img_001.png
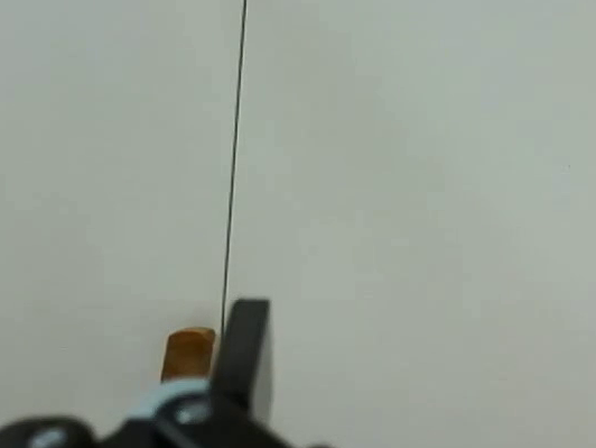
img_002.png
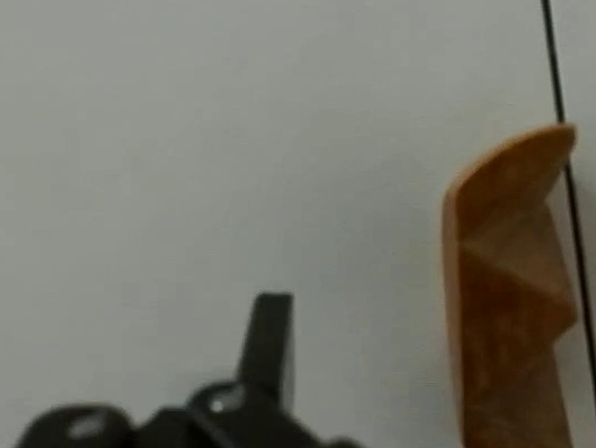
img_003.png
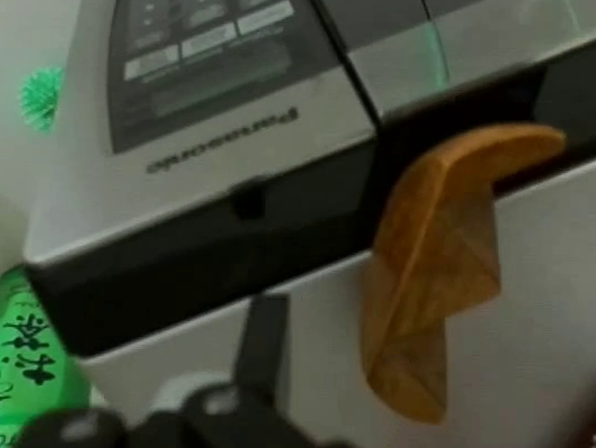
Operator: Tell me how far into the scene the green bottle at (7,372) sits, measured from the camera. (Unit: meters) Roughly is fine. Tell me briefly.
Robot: Roughly 0.45 meters.
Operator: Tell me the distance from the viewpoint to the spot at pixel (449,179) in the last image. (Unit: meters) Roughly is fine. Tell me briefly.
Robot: Roughly 0.17 meters.
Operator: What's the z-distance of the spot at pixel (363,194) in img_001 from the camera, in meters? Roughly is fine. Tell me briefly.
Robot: Roughly 0.48 meters from the viewpoint.
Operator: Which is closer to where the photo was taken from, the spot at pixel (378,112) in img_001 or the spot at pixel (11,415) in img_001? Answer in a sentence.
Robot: The spot at pixel (378,112) in img_001 is nearer.
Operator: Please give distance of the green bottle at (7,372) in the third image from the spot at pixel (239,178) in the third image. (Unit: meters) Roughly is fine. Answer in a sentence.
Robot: I'd say 0.32 meters.
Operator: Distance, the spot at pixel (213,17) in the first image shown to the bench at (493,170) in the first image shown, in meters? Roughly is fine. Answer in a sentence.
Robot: I get 0.18 meters.
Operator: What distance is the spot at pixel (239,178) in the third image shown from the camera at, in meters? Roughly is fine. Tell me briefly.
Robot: Depth: 0.19 meters.
